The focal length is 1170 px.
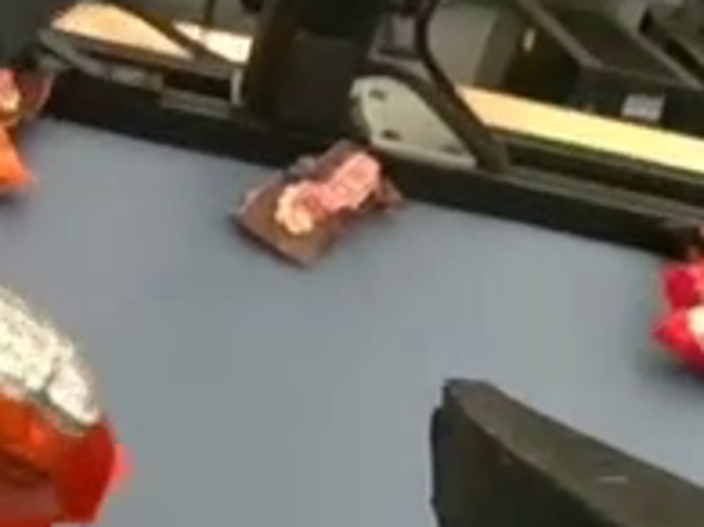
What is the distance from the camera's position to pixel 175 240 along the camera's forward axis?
458 mm

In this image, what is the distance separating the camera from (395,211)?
54.1 centimetres

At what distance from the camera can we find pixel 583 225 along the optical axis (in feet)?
1.885

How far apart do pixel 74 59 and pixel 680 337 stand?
277mm

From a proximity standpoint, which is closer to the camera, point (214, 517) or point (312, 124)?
point (214, 517)

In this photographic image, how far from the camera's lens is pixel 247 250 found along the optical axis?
467mm

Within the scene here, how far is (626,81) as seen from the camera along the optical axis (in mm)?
2180

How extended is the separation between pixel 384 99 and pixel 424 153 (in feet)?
0.145

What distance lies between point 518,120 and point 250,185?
19.5 cm

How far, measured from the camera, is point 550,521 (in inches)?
3.53

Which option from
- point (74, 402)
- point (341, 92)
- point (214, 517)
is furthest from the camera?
point (341, 92)

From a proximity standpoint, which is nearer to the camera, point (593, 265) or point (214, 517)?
point (214, 517)

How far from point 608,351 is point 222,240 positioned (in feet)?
0.503

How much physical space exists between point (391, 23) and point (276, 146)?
0.075 m

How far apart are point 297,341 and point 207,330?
0.107 ft

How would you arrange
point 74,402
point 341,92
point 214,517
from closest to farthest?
point 74,402 < point 214,517 < point 341,92

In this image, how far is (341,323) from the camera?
0.441 m

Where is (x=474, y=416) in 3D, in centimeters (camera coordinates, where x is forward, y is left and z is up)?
(10.3, -0.9, -1.3)

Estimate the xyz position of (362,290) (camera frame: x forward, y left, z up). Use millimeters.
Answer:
(467, -2, -10)

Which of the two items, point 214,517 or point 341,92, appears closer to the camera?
point 214,517

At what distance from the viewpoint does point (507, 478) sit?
0.312 ft

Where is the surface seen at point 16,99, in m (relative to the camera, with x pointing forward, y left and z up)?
(0.495, 0.146, 0.072)

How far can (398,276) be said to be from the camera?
488 mm
